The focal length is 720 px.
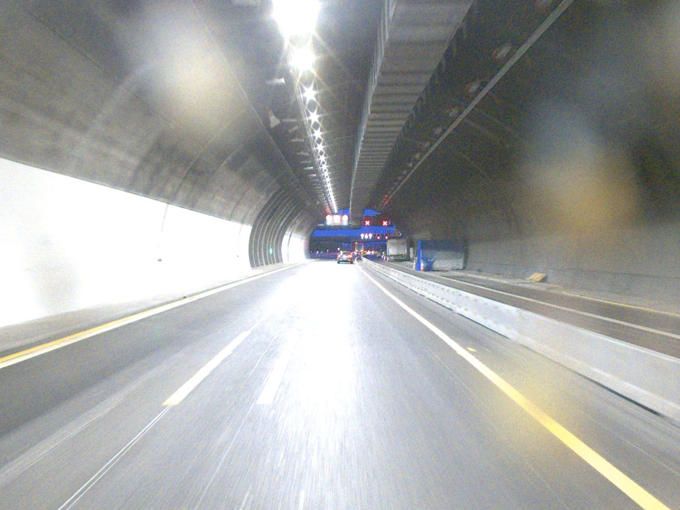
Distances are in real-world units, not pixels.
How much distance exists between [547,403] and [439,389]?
1226 millimetres

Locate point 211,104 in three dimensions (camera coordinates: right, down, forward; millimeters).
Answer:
(-4030, -4498, 22782)

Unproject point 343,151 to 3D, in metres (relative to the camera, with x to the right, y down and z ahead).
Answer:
(0.27, -6.74, 49.38)

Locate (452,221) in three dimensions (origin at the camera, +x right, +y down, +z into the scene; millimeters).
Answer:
(9902, -2765, 63316)

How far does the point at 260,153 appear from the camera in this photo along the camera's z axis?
117ft

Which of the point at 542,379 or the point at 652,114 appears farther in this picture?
the point at 652,114

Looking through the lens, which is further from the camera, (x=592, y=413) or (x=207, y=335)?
(x=207, y=335)

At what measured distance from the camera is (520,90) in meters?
26.1

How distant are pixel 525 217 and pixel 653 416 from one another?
110ft

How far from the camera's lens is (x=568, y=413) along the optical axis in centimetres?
690

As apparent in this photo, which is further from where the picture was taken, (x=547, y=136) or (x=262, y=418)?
(x=547, y=136)

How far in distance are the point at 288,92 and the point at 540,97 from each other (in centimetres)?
931

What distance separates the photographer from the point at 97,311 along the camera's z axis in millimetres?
16808

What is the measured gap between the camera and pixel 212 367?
9554 mm

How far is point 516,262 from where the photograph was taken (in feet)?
138

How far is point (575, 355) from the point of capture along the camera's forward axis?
949 cm

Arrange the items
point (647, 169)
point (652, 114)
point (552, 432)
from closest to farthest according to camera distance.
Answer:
point (552, 432) < point (652, 114) < point (647, 169)

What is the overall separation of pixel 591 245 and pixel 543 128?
5.22 metres

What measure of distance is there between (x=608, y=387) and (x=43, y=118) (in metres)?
11.2

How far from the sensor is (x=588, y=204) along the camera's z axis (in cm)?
2927

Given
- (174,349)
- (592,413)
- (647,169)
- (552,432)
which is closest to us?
(552,432)

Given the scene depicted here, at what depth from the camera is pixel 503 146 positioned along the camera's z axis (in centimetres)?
3404

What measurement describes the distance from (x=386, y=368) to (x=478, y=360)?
4.99 ft
